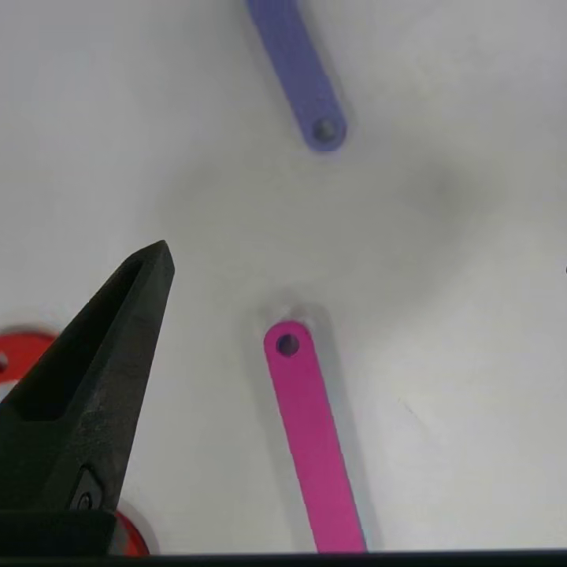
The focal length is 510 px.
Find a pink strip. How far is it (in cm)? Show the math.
Position in the image: (297, 379)
Edges: (289, 445), (336, 433)
Span in the image = √((336 - 289)² + (445 - 433)²) = 49 px
Real span ≈ 2.0 cm
Depth = focal length · real span / span in the image = 510 · 2.0 / 49 = 20.8 cm
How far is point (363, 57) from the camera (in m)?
0.206
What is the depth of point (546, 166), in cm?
21.1
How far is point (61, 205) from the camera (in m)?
0.212
